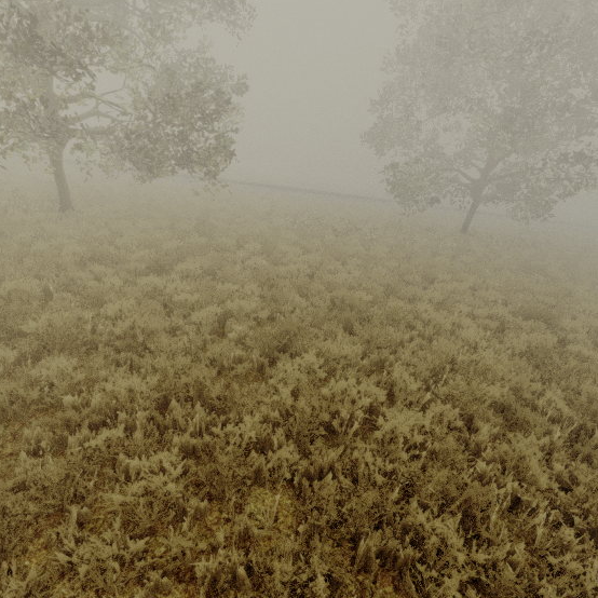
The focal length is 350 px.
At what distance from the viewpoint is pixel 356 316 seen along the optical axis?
7.87 meters

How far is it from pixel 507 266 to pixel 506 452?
43.9ft

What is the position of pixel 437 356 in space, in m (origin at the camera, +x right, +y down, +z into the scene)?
(2.52, 1.06, 6.32)

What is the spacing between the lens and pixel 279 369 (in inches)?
218

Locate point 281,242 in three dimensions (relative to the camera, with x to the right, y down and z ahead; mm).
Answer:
(-698, -2176, 13463)

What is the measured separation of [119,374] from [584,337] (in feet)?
33.8

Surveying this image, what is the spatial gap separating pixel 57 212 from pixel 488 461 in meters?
15.8

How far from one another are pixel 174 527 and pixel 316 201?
96.5ft

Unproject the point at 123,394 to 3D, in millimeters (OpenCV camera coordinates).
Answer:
(-2143, 1170, 4114)

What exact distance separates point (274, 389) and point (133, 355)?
2.20m

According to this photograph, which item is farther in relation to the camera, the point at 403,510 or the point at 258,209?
the point at 258,209

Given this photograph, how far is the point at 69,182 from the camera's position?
1958 cm

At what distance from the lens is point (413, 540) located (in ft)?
11.3

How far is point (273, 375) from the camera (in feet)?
18.2

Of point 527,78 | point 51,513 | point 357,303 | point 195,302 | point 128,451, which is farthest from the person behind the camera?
point 527,78

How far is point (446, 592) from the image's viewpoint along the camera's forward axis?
280cm

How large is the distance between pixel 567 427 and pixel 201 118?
41.9 ft

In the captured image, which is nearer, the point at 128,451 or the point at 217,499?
the point at 217,499

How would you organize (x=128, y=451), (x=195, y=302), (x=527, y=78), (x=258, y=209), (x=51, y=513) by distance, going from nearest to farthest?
1. (x=51, y=513)
2. (x=128, y=451)
3. (x=195, y=302)
4. (x=527, y=78)
5. (x=258, y=209)

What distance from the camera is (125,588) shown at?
107 inches

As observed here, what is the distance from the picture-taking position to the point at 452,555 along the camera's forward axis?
3.03 meters

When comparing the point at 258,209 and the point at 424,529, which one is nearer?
the point at 424,529

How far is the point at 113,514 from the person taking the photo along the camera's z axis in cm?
316
